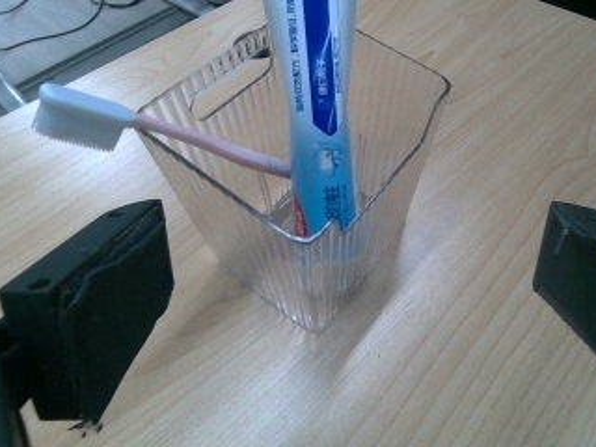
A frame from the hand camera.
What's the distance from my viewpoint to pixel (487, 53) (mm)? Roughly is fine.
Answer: about 360 millimetres
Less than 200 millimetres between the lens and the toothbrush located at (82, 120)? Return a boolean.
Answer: true
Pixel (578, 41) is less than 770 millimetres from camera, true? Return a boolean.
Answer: true
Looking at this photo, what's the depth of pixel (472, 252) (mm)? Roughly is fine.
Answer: about 245 millimetres
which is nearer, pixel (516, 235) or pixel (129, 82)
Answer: pixel (516, 235)
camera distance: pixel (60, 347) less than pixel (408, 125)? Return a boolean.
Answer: true
